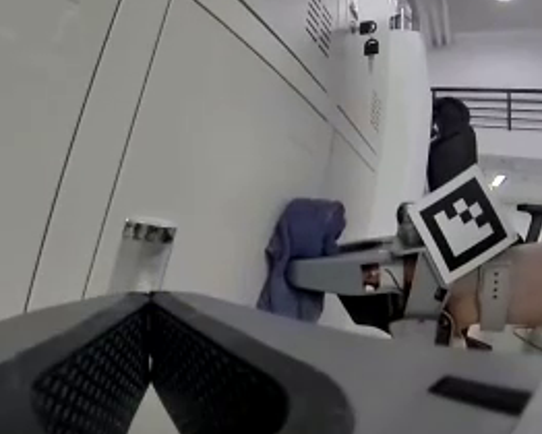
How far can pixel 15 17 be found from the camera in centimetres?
8.1

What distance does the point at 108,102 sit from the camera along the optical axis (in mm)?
134

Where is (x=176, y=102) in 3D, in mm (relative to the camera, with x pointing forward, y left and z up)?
(174, 54, 69)

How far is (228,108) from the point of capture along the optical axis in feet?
0.713

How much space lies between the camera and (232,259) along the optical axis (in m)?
0.266

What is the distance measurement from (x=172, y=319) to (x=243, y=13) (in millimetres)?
219

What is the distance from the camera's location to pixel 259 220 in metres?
0.287

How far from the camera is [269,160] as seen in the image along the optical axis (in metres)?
0.282

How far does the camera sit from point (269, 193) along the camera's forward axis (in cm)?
29.3

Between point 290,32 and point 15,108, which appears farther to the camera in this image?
point 290,32

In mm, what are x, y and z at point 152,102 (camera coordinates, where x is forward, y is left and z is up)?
(157, 64, 63)

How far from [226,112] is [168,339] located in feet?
0.533

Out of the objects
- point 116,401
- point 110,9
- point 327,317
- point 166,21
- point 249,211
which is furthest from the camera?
point 327,317

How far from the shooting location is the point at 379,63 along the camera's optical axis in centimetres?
60.0

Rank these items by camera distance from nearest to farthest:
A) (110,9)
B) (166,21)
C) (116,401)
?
(116,401) < (110,9) < (166,21)

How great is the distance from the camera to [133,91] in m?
0.145

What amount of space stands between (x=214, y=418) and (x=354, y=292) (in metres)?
0.225

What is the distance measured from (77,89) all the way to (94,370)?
0.119 metres

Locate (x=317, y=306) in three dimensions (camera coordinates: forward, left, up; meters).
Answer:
(0.334, -0.048, -0.089)

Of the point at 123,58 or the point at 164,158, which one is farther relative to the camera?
the point at 164,158

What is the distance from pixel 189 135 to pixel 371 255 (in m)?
0.184

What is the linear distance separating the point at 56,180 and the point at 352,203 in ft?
1.552

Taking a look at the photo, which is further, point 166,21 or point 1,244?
point 166,21
